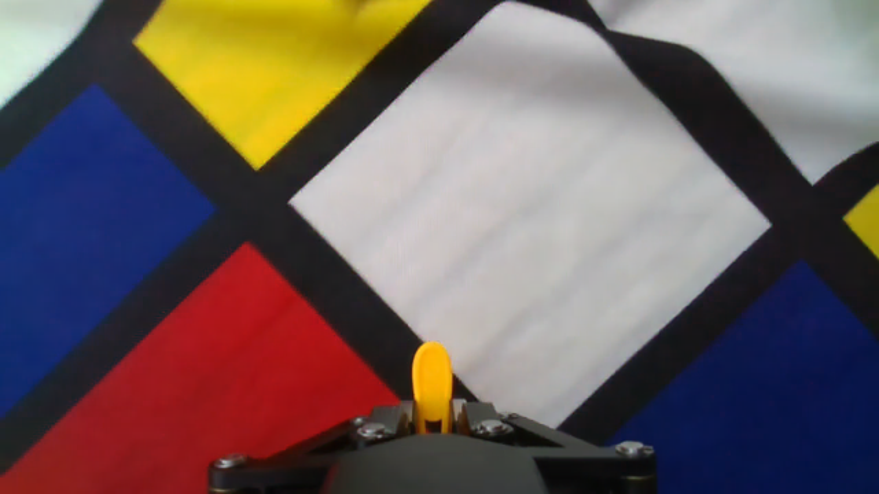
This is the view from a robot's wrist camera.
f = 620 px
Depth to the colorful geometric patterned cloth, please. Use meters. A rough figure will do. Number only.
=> 0.29
